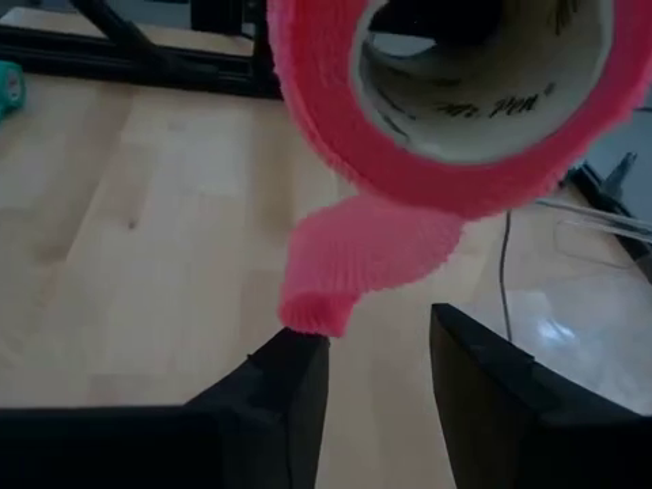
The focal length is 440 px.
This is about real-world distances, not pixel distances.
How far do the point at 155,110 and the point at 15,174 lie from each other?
0.16 metres

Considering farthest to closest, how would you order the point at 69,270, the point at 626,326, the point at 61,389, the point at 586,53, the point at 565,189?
the point at 565,189
the point at 626,326
the point at 69,270
the point at 61,389
the point at 586,53

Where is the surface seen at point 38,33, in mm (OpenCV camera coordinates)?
(-338, -248, 517)

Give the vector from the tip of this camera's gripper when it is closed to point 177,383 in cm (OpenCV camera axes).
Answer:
(-10.4, 6.7, 16.2)

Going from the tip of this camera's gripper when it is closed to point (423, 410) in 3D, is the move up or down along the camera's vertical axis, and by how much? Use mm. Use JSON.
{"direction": "down", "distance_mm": 90}

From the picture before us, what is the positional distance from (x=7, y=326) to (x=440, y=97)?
30.9 cm

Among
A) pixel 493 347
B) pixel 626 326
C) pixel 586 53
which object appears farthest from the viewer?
pixel 626 326

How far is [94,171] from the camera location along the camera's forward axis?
1.296ft

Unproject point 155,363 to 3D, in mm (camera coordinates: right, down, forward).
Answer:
(-108, 75, 277)

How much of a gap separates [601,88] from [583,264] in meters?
0.42

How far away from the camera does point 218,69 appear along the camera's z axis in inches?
20.71

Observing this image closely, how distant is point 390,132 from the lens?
61 millimetres

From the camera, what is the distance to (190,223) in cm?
36.9

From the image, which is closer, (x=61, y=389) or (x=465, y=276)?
(x=61, y=389)

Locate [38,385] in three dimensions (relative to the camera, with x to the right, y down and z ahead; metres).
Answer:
(-0.168, 0.082, 0.256)

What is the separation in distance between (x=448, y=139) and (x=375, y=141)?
15mm

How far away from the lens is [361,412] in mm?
277

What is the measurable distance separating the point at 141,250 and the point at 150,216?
0.04 m

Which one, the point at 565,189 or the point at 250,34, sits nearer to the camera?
the point at 565,189

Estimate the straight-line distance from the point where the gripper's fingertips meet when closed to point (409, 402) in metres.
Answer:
0.20

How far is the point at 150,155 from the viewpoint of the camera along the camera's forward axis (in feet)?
1.39

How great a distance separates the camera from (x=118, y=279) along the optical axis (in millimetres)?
318

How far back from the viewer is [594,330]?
0.36m

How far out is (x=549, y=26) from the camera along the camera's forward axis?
0.211ft

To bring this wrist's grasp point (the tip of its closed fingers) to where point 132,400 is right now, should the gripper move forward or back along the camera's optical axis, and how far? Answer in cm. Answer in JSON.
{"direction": "forward", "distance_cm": 15.0}

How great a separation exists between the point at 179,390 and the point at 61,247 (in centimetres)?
15.2

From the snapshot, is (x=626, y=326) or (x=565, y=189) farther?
(x=565, y=189)
